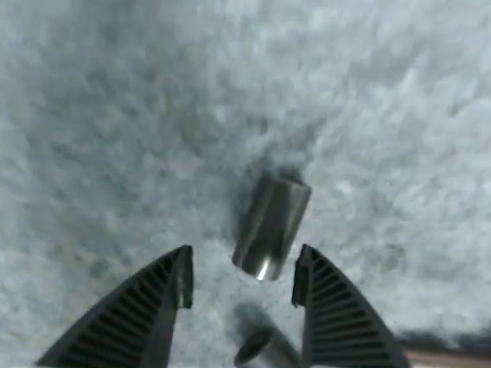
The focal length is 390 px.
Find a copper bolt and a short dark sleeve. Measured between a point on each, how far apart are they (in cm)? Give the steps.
Copper bolt: pixel (449, 366), depth ≈ 13.0 cm
Short dark sleeve: pixel (271, 225), depth ≈ 13.6 cm
Difference across the image ≈ 7.5 cm
Depth difference = 13.6 - 13.0 = 0.6 cm
Straight-line distance = √(difference across the image² + depth difference²) = √(7.5² + 0.6²) = 7.5 cm
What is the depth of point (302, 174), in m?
0.14
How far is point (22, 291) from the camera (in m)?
0.16
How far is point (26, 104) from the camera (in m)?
0.16
